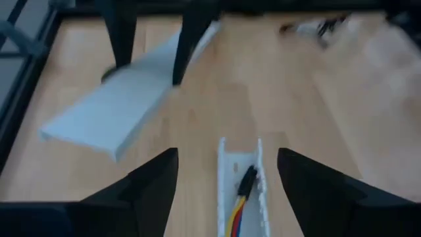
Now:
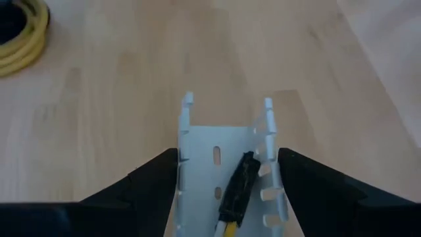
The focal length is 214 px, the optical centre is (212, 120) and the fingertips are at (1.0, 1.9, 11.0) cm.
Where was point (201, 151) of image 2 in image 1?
[228, 165]
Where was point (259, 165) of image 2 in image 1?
[256, 172]
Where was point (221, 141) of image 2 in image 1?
[238, 160]
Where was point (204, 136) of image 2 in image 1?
[229, 158]
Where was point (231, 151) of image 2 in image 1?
[243, 165]
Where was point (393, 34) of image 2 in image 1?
[348, 97]
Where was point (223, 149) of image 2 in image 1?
[239, 164]
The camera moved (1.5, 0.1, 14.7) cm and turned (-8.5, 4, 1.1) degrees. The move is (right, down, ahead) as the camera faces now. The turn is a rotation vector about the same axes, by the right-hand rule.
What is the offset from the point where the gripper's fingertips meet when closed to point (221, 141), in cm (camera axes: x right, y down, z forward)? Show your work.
Same point in image 1: (238, 160)
Lens distortion: small, but the shift is too small to rely on once the turn is undone
Depth ≈ 13.9 cm
Right of the camera = (x - centre x) · depth / focal length = (221 - 212) · 13.9 / 214 = 0.6 cm
Down from the camera = (y - centre y) · depth / focal length = (141 - 120) · 13.9 / 214 = 1.4 cm
From the fingertips = (right, down, depth) - fingertips = (0.6, 1.4, 13.9) - (1.0, 1.9, 11.0) = (-0.4, -0.5, 2.9) cm
Between the fingers? no
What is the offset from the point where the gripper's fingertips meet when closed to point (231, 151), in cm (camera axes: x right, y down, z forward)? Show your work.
Same point in image 1: (243, 165)
Lens distortion: small, but the shift is too small to rely on once the turn is undone
Depth ≈ 13.7 cm
Right of the camera = (x - centre x) · depth / focal length = (231 - 212) · 13.7 / 214 = 1.2 cm
Down from the camera = (y - centre y) · depth / focal length = (151 - 120) · 13.7 / 214 = 2.0 cm
From the fingertips = (right, down, depth) - fingertips = (1.2, 2.0, 13.7) - (1.0, 1.9, 11.0) = (0.2, 0.1, 2.7) cm
Between the fingers? no
